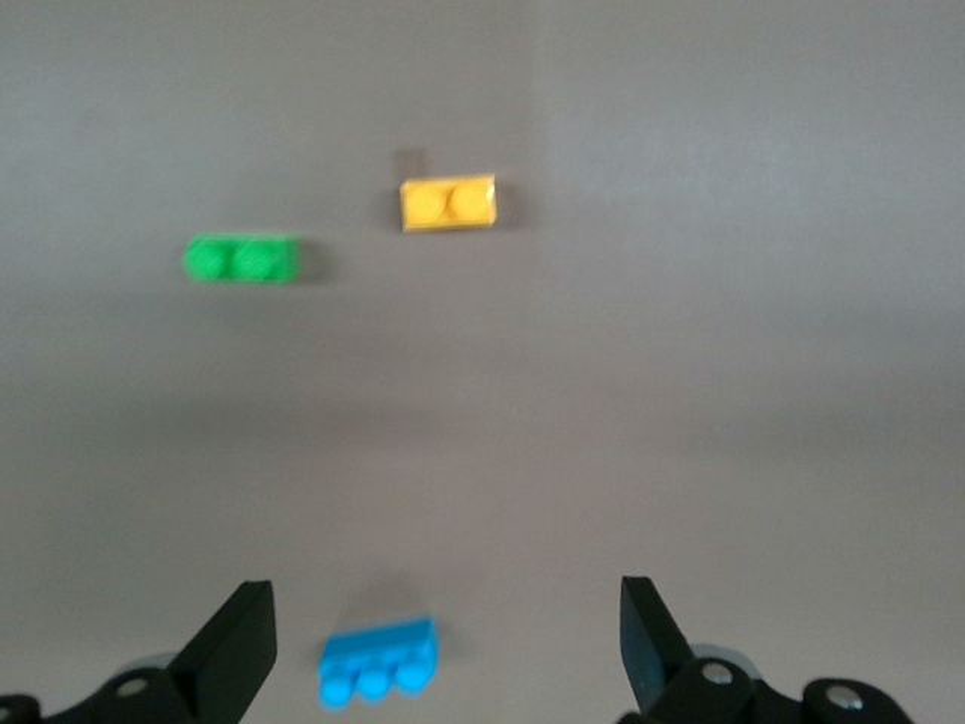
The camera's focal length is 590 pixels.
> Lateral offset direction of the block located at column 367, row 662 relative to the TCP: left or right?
Left.
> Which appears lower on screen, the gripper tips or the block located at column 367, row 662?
The block located at column 367, row 662.
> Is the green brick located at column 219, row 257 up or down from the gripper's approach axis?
Up.
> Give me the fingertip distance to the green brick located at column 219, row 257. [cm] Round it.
31 centimeters.
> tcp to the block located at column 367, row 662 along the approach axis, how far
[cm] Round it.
30 centimeters.
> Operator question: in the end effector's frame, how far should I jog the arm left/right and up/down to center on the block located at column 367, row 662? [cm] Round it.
Left by 9 centimeters / down by 21 centimeters.
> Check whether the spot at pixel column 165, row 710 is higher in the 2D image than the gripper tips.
No.
